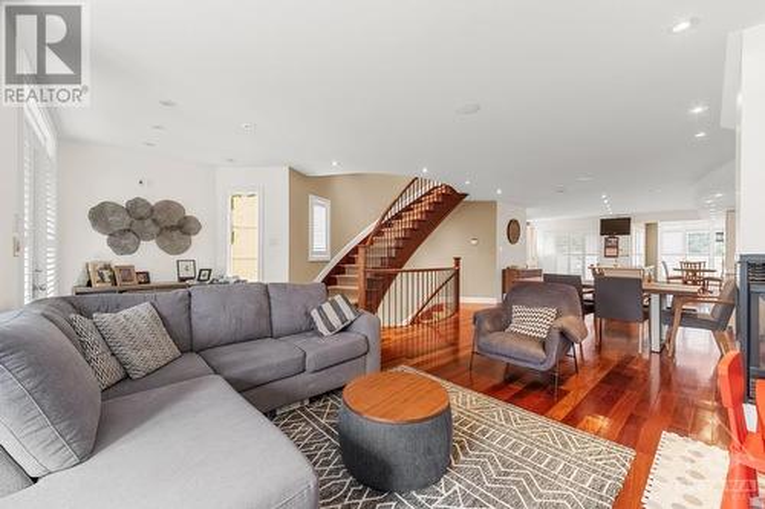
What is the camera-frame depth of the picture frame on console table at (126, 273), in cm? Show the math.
Opposite edges: (114, 275), (136, 275)
Actual span across the line of sight: about 27.2 cm
Span in pixels = 136 - 114 = 22 px
Focal length: about 340 px
Distance = focal length * actual span / span in pixels = 340 * 27.2 / 22 = 420.4 cm
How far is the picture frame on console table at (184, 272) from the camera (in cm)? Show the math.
Opposite edges: (186, 259), (186, 281)
Actual span across the line of sight: about 31.6 cm
Span in pixels = 281 - 259 = 22 px
Distance = focal length * actual span / span in pixels = 340 * 31.6 / 22 = 488.4 cm
